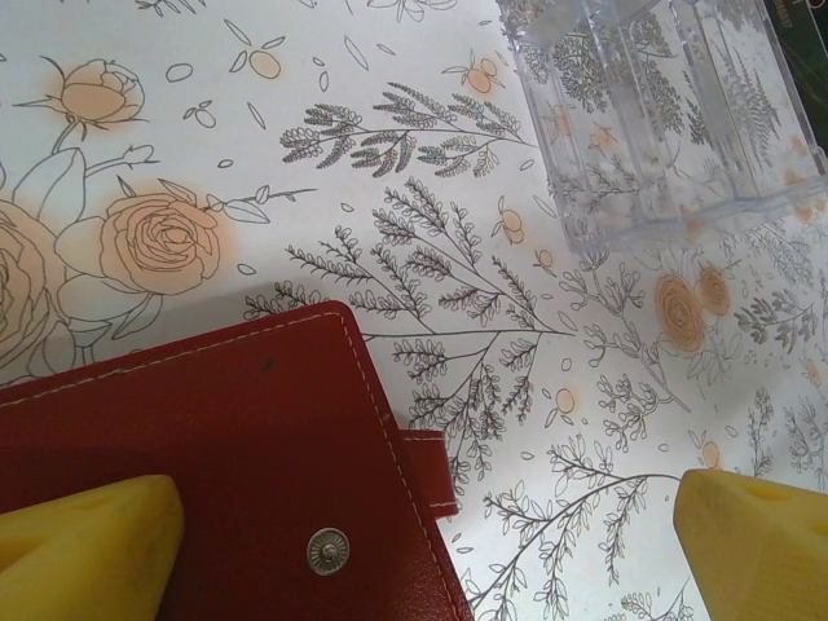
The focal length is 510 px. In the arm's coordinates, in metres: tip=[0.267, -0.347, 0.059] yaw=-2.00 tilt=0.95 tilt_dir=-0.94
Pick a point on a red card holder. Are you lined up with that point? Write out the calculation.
Red card holder: at (265, 417)
Where the gripper would land, going straight down: (373, 494)
Offset right in the picture ≈ -0.024 m
Offset up in the picture ≈ 0.016 m
Picture right, in the arm's axes = (cos(yaw), sin(yaw)) = (cos(-2.00), sin(-2.00)) = (-0.416, -0.909)
Picture up, in the arm's axes = (-sin(yaw), cos(yaw)) = (0.909, -0.416)
Move = offset right * picture right + offset up * picture up = -0.024 * (-0.416, -0.909) + 0.016 * (0.909, -0.416) = (0.025, 0.015) m
New position = tip + move = (0.267, -0.347) + (0.025, 0.015) = (0.292, -0.332) m
Length of the move = sqrt(0.025^2 + 0.015^2) = 0.029 m
Lined up (within 0.02 m)? 0.029 >= 0.02, so no
